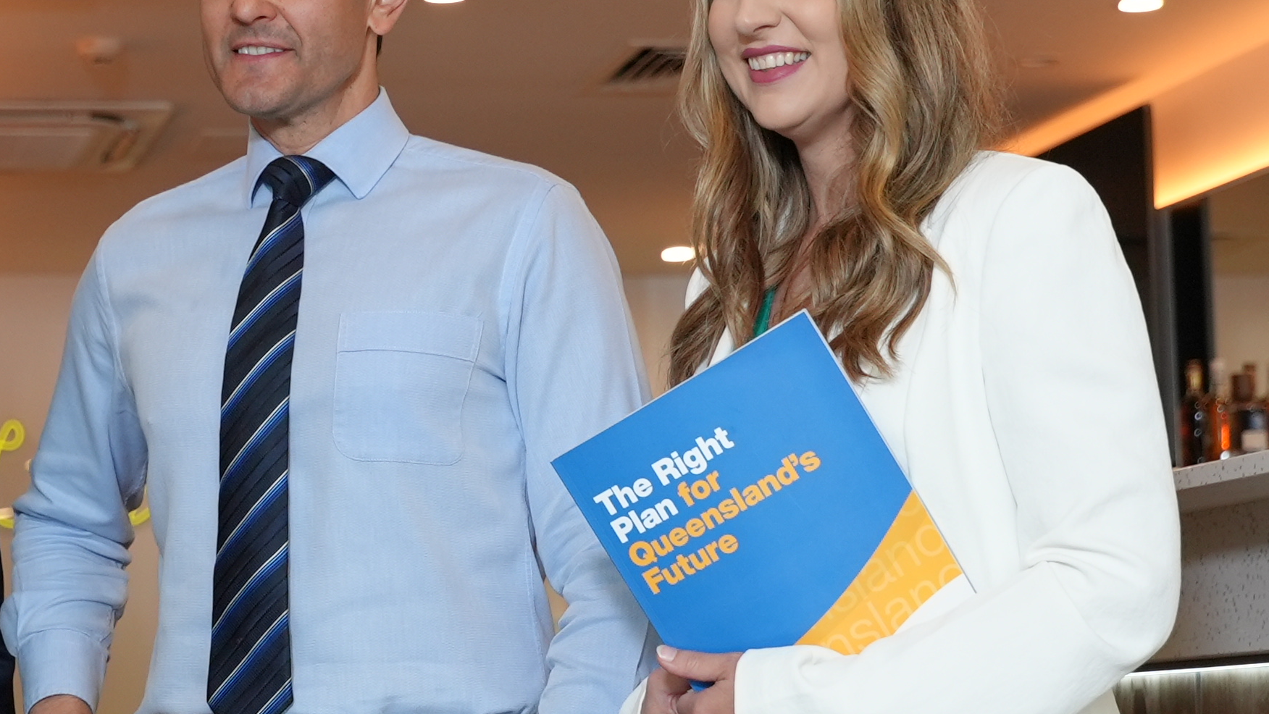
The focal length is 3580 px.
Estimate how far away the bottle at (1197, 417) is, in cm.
878.5
